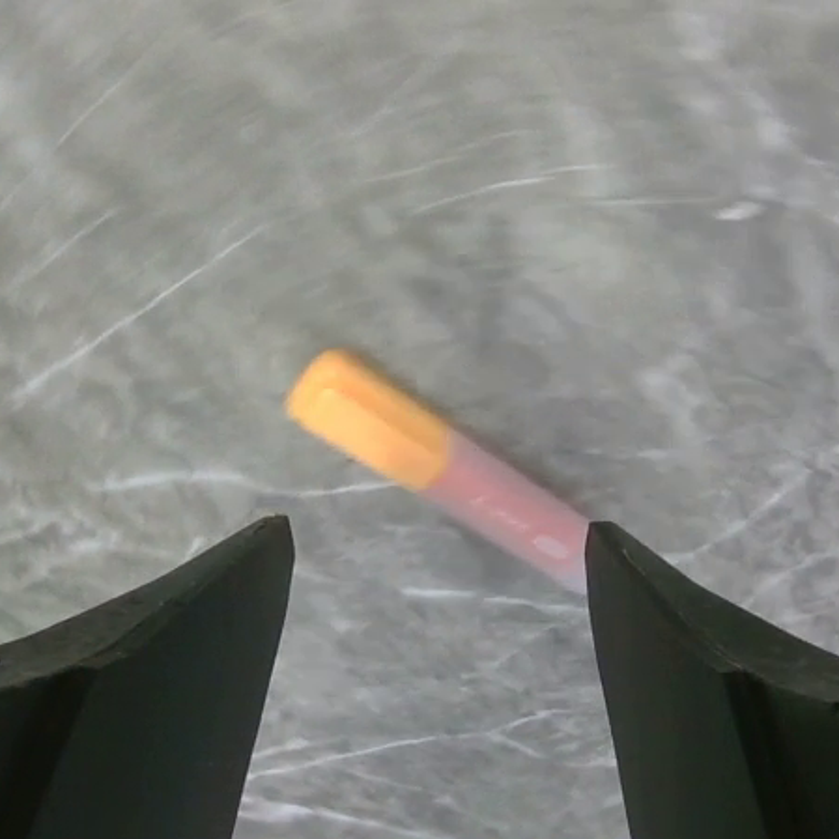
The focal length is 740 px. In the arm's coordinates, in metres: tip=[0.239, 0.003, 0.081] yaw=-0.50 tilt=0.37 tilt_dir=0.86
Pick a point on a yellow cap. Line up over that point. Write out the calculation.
Yellow cap: pixel (341, 400)
Going straight down, the gripper lands at: (424, 384)
Error right in the picture ≈ -0.023 m
Error up in the picture ≈ 0.002 m
Picture right, in the arm's axes = (cos(yaw), sin(yaw)) = (cos(-0.50), sin(-0.50)) = (0.878, -0.479)
Picture up, in the arm's axes = (-sin(yaw), cos(yaw)) = (0.479, 0.878)
Move = error right × picture right + error up × picture up = -0.023 × (0.878, -0.479) + 0.002 × (0.479, 0.878) = (-0.019, 0.013) m
New position = tip + move = (0.239, 0.003) + (-0.019, 0.013) = (0.220, 0.016) m
Distance to move = √((-0.019)² + 0.013²) = 0.023 m
Already lined up (within 0.02 m)? 0.023 ≥ 0.02, so no
